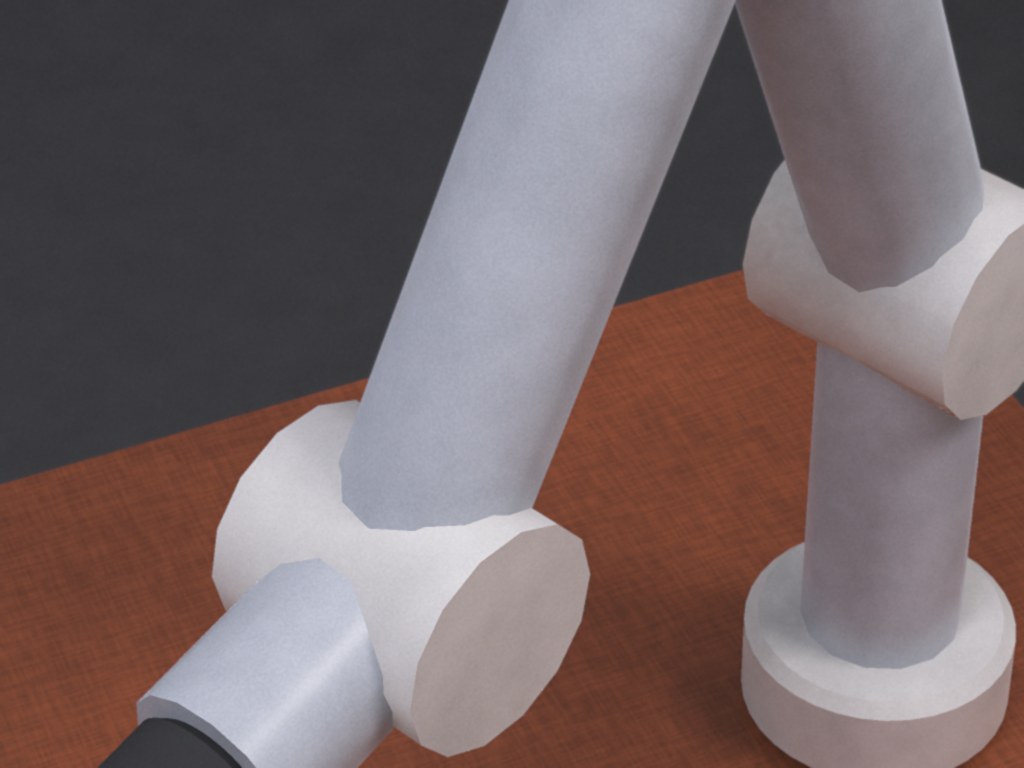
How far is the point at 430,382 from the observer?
69.8cm

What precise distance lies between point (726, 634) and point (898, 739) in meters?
0.085

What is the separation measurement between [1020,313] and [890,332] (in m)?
0.040

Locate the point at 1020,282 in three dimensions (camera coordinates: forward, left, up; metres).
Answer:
(0.809, -0.137, 0.027)

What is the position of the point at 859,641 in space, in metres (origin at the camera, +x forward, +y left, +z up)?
(0.897, -0.104, -0.077)

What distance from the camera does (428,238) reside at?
27.52 inches

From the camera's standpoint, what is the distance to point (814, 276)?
0.817 metres

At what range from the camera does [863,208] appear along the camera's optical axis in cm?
77.2

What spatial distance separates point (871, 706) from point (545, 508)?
0.161 meters

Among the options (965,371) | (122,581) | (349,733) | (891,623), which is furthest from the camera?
(122,581)

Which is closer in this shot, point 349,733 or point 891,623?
point 349,733

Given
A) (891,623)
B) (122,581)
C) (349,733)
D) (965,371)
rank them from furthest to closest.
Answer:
(122,581) > (891,623) > (965,371) > (349,733)

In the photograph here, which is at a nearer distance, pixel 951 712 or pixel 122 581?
pixel 951 712

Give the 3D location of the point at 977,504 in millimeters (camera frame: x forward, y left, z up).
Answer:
(1008, -156, -40)

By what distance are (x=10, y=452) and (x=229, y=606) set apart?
1.739 meters

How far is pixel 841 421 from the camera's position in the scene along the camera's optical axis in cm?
84.9

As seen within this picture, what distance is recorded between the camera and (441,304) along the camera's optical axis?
69.3 centimetres

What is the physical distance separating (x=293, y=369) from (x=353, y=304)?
98 millimetres

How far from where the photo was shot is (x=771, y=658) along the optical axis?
2.978 ft

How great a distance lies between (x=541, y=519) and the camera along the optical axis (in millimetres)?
718

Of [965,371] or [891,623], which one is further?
[891,623]

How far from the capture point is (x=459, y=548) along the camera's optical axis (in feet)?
2.308

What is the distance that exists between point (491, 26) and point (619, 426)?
6.273ft
